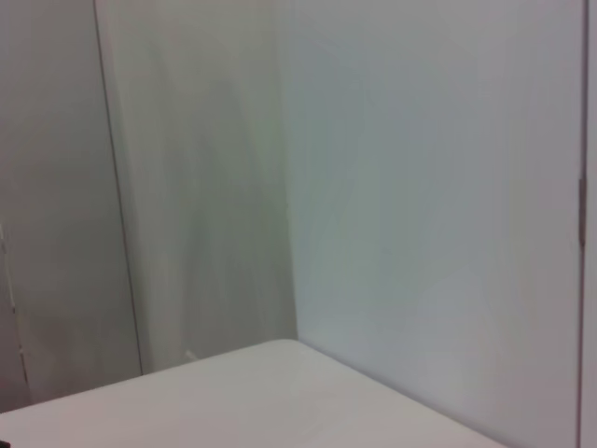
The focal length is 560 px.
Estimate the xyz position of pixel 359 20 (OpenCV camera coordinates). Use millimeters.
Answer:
(57, -214, 591)

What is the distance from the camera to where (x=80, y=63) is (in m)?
1.34

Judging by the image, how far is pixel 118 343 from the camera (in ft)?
4.82

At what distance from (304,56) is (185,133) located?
1.420 ft

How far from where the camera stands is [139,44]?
1.16m

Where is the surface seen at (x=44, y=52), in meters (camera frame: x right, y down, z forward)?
(-0.599, -0.397, 1.313)

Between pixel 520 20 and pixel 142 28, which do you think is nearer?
pixel 520 20

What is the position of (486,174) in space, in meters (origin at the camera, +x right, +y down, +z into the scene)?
(0.156, -0.044, 0.488)

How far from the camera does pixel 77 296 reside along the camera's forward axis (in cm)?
143.0

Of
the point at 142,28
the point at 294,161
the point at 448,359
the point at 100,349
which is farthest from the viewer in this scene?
the point at 100,349

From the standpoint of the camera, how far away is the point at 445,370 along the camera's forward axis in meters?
0.57

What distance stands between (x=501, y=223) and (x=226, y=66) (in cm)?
56.1

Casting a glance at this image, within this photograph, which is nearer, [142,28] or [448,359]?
[448,359]

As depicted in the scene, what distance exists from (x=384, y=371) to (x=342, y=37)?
1.244ft

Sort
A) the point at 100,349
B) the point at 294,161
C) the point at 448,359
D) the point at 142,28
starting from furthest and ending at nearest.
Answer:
1. the point at 100,349
2. the point at 142,28
3. the point at 294,161
4. the point at 448,359

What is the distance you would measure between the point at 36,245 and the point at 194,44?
0.72m

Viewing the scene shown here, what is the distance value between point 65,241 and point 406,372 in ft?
3.47

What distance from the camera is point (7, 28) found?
127.6 centimetres

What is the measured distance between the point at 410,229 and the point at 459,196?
0.08 m

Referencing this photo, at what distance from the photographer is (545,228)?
1.471 feet

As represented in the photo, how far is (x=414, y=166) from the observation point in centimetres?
56.2

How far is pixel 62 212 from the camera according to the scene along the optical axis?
1.39 meters

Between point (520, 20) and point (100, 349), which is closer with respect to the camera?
point (520, 20)
